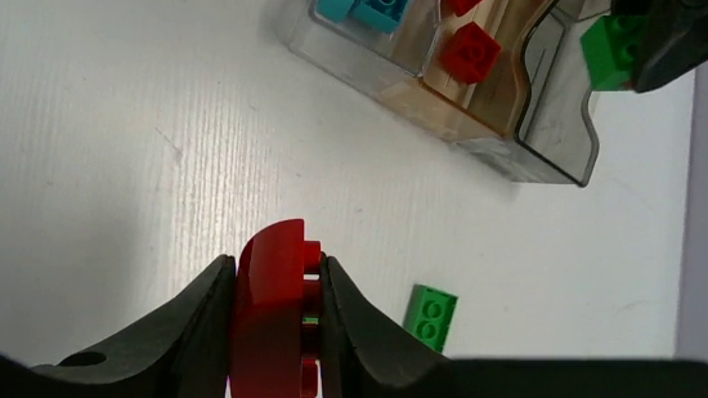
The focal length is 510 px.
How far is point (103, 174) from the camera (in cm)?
31.2
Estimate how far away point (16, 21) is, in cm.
29.4
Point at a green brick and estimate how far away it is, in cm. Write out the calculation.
Location: (431, 307)
Edge pixels: (407, 311), (450, 323)
Apparent size = √((450 − 407)² + (323 − 311)²) = 45 px
Physical size ≈ 3.6 cm
Depth = focal length × physical size ÷ apparent size = 510 × 3.6 ÷ 45 = 40.8 cm
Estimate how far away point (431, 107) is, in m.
0.338
